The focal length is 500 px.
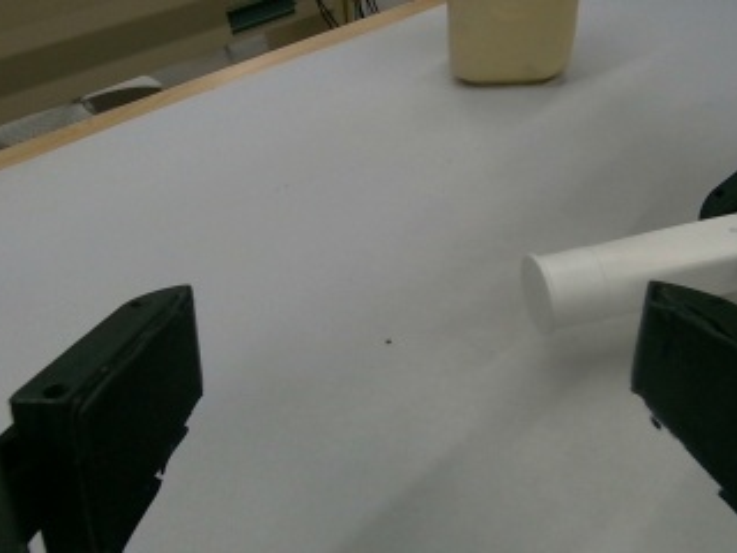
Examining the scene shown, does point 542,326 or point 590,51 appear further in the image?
point 590,51

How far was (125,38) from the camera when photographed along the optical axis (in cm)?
125.7

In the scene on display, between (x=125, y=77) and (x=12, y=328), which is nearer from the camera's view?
(x=12, y=328)

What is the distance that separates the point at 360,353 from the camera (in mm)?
198

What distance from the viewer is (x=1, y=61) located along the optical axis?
1.130m

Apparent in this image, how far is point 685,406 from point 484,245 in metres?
0.159

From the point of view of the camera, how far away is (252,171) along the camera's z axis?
30.9 cm

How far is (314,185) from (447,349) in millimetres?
139

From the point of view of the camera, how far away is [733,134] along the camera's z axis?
0.276 metres

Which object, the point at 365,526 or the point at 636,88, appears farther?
the point at 636,88

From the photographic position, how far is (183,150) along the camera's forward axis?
0.339 m

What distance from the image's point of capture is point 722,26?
385mm

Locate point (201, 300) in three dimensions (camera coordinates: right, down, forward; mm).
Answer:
(-77, 11, 230)

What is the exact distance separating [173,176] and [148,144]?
58 mm

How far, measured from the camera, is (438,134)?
1.032ft

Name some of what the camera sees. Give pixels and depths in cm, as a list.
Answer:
- tube (659, 263): 15.7 cm
- cream cup (512, 38): 32.3 cm

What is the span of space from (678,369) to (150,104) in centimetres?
48.6

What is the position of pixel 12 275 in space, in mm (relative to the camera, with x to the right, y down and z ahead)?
(-189, -1, 261)
